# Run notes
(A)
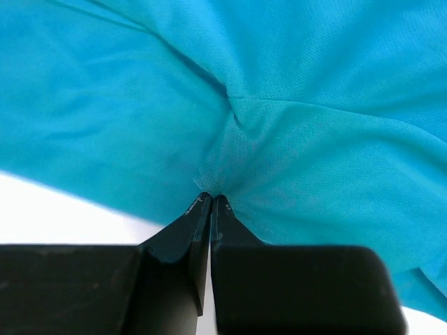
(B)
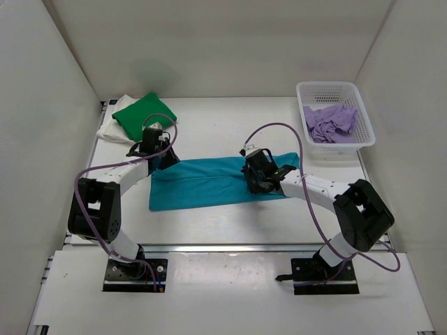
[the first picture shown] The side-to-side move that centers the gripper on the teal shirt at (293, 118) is 44 mm to the right.
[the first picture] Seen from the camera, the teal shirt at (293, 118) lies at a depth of 150 mm.
